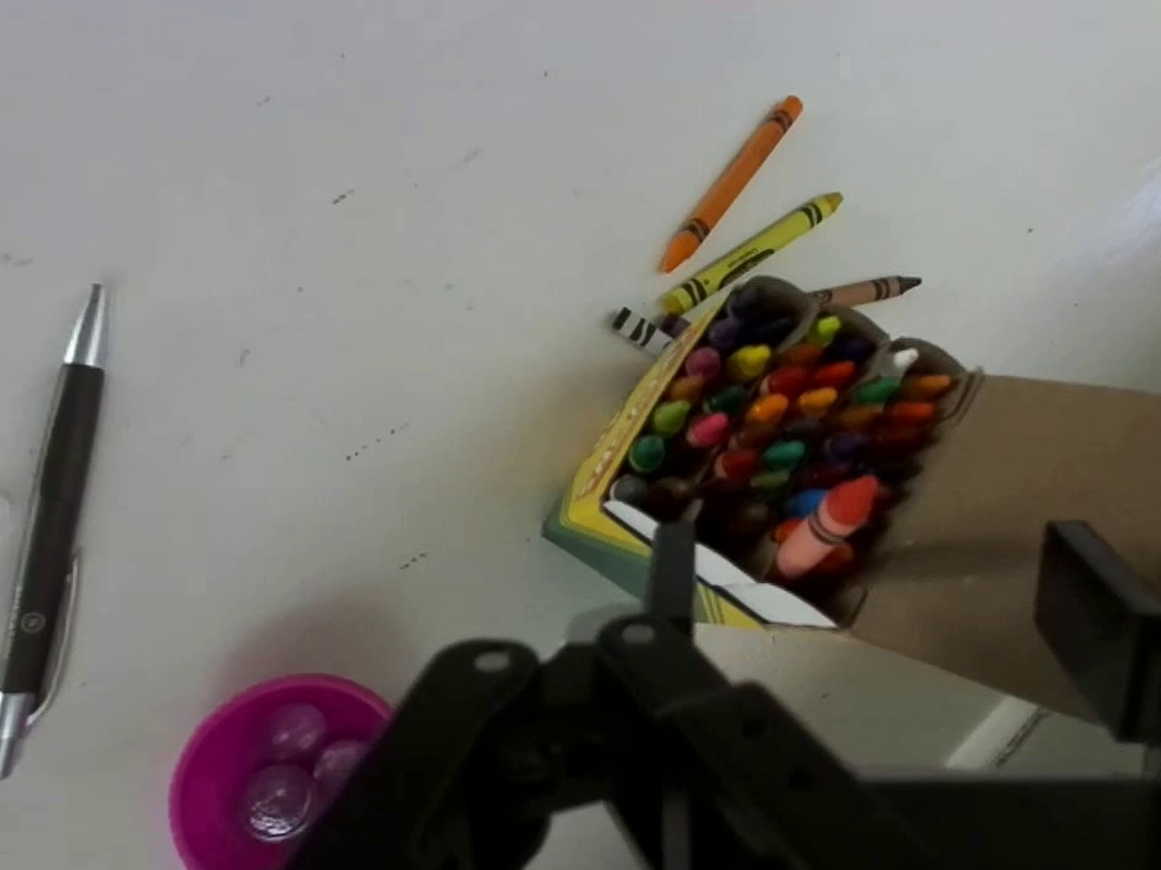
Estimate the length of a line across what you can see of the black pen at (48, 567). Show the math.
Real size ≈ 13.7 cm
Endpoints: (9, 773), (103, 286)
Apparent size = √((103 - 9)² + (773 - 286)²) = 496 px
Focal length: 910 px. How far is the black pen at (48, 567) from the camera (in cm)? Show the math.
Depth = focal length · real size / apparent size = 910 · 13.7 / 496 = 25.1 cm
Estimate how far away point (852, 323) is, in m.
0.228
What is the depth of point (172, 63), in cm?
28.4
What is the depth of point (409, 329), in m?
0.296
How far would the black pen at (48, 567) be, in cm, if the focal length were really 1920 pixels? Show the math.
Depth = focal length · real size / apparent size = 1920 · 13.7 / 496 = 53.0 cm
